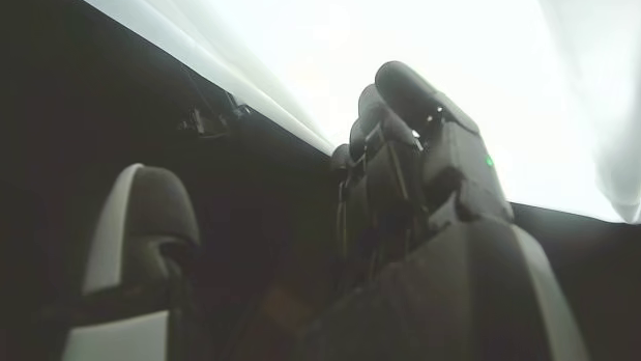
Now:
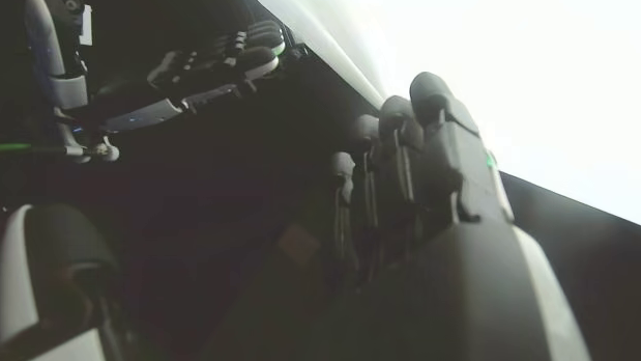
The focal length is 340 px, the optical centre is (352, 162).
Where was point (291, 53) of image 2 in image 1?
[233, 113]
